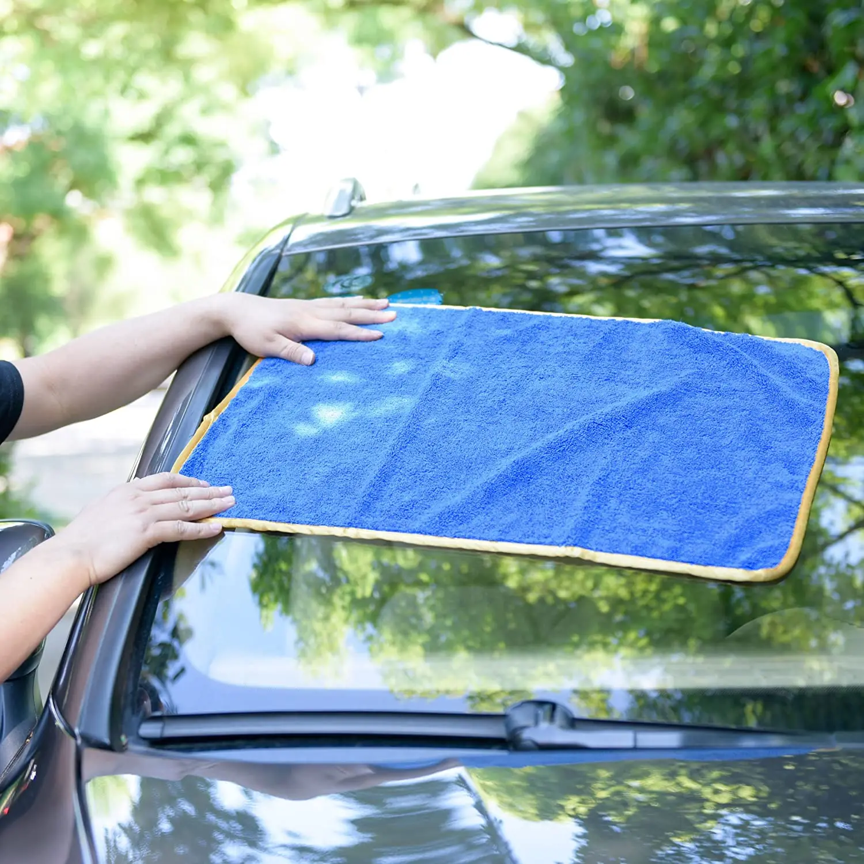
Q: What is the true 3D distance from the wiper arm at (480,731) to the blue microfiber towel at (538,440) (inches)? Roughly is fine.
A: They're about 12in apart.
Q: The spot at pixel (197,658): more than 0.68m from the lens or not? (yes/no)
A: yes
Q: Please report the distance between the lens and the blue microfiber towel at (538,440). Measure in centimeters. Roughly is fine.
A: The depth is 162cm.
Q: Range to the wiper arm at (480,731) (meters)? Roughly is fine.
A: It's 1.43m away.
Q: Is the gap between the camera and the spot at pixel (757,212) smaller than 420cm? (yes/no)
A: yes
